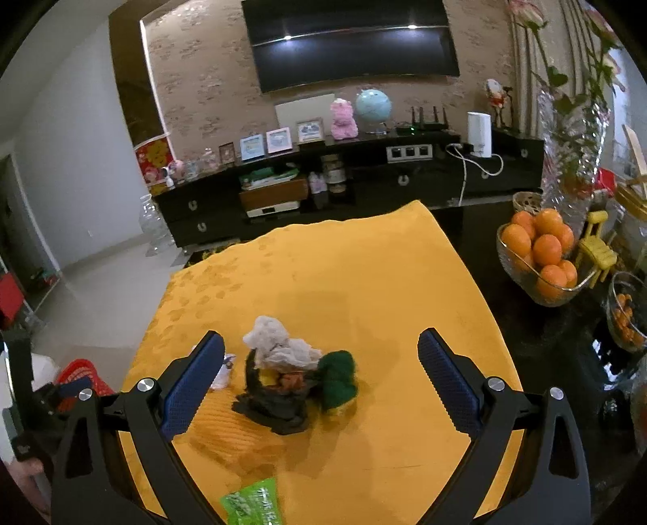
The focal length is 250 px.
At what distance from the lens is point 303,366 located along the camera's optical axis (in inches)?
9.63

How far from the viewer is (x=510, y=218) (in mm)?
420

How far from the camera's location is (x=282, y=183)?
121.8cm

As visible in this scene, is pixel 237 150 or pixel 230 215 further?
pixel 230 215

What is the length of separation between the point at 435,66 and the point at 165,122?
1.790m

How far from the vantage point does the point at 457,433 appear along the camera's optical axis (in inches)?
6.49

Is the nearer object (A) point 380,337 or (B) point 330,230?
(A) point 380,337

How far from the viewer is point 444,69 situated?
1.018 meters

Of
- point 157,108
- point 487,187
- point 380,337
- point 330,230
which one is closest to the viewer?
point 380,337

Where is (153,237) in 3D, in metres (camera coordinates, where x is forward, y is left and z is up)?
(1.530, 1.244, 0.209)

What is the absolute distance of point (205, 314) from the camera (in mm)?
365

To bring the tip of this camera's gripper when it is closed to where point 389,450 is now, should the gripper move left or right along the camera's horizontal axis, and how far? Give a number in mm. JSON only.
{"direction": "right", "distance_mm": 59}

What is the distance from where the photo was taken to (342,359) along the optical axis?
223mm

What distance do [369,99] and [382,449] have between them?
130.3 centimetres

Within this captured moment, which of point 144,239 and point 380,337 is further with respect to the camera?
point 144,239

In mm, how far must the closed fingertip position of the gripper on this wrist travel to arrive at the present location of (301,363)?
136

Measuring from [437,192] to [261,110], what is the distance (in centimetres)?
114.5

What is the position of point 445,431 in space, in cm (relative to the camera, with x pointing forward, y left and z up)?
(17.0, -11.4, -15.3)

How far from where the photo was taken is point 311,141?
109.5cm

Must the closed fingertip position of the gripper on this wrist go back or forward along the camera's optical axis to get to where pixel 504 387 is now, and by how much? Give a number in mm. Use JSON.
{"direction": "back", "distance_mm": 71}

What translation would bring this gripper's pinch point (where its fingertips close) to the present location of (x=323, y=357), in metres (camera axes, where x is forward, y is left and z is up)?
(0.109, 0.000, -0.055)

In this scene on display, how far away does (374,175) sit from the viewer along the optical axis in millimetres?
1094

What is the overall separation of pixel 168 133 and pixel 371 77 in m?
1.390

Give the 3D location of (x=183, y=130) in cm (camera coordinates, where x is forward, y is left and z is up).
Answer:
(132.2, 93.9, 91.6)

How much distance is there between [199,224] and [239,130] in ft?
2.177

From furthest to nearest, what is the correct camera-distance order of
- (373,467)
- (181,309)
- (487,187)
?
(487,187) > (181,309) > (373,467)

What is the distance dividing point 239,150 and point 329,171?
50.0 cm
